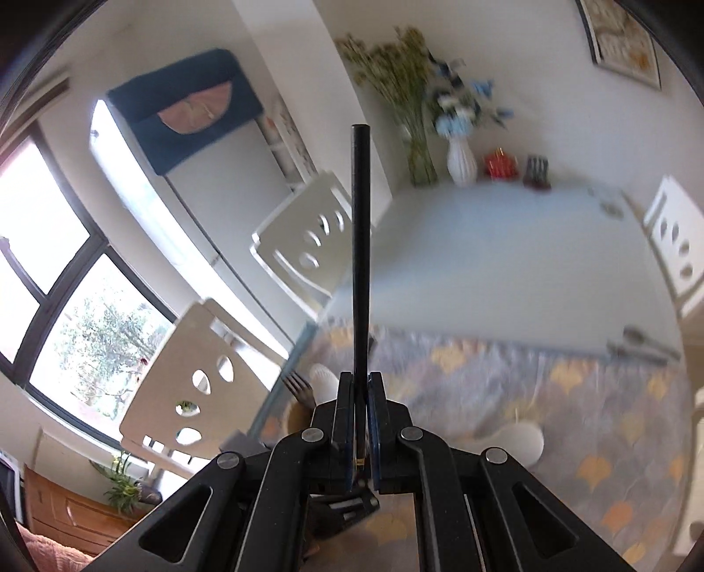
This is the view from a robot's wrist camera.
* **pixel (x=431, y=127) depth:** 64.6 centimeters.
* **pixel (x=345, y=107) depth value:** 58.5 centimeters.
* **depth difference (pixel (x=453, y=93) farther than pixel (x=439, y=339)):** 12.6 centimeters.
